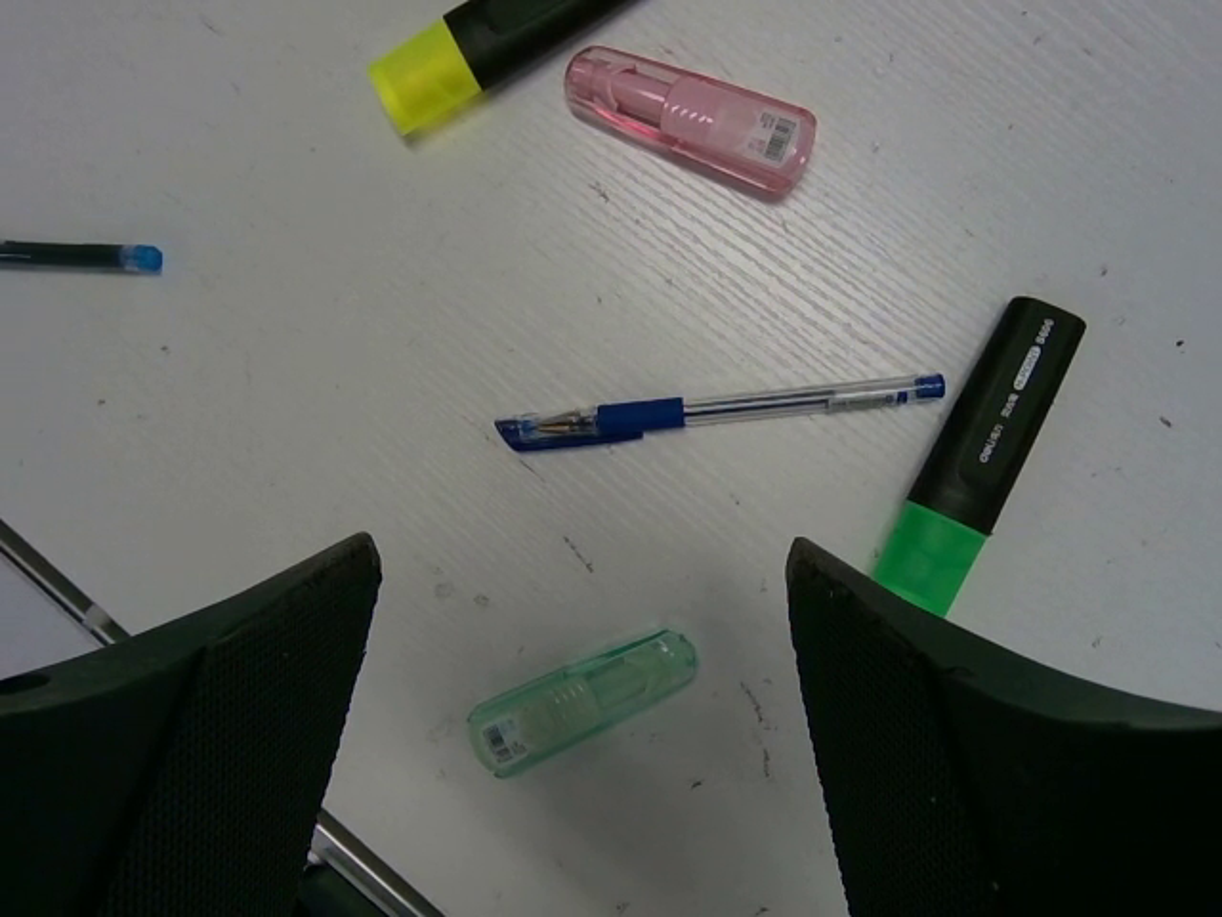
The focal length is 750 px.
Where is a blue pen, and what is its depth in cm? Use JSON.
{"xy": [625, 421], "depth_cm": 25.3}
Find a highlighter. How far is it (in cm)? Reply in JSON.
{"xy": [957, 497], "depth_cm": 23.2}
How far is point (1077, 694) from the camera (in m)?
0.076
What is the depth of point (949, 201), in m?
0.240
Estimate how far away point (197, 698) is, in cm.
8.5
